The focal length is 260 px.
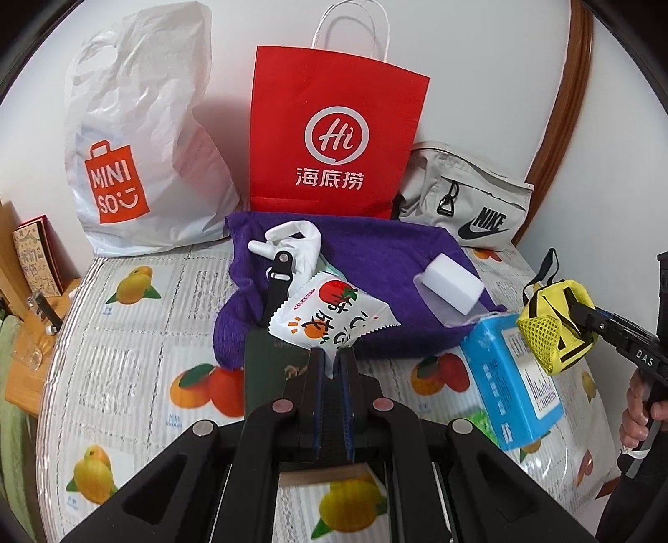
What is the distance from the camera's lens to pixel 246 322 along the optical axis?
0.726 ft

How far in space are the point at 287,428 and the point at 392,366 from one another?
0.696 feet

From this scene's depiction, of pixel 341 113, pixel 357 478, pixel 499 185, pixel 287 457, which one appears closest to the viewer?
pixel 287 457

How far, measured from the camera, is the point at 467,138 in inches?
17.01

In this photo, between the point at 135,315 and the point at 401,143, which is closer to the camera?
the point at 135,315

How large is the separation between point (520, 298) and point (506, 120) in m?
0.42

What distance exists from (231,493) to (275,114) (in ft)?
1.13

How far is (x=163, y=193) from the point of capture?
224 millimetres

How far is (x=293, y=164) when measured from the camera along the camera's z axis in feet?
1.04

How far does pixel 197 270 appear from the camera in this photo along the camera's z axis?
0.30m

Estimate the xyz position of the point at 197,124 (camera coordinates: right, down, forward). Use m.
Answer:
(-0.151, -0.189, 0.218)

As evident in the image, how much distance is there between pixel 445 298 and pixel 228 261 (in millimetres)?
293

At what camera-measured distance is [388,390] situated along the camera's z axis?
0.24 meters

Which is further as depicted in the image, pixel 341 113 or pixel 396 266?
pixel 396 266

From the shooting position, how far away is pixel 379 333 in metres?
0.24

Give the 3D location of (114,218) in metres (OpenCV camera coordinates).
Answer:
(-0.259, -0.087, 0.218)

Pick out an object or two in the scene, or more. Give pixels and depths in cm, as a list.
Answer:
- white Miniso plastic bag (137, 138): 16.6 cm
- purple towel (375, 258): 37.2 cm
- white snack packet (330, 317): 13.5 cm
- white glove (292, 242): 29.8 cm
- black strap (277, 283): 28.3 cm
- red paper bag (334, 133): 28.8 cm

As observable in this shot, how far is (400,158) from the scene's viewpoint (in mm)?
327
